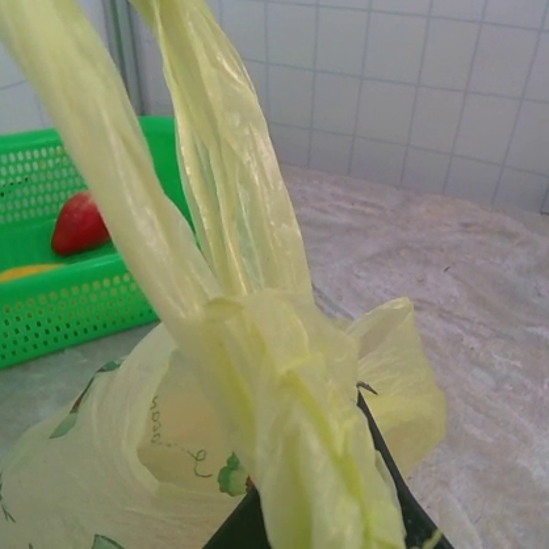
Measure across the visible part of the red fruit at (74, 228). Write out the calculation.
Real size ≈ 4.9 cm
Edge pixels: (64, 204), (84, 250)
Size in pixels = √((84 - 64)² + (250 - 204)²) = 50 px
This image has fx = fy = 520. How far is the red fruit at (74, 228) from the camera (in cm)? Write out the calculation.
Distance = focal length · real size / size in pixels = 520 · 4.9 / 50 = 51.0 cm
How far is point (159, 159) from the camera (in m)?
0.576
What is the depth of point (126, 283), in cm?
39.2
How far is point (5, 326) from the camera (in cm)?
35.9
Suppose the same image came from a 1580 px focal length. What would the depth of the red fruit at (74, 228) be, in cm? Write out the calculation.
Distance = focal length · real size / size in pixels = 1580 · 4.9 / 50 = 154.8 cm
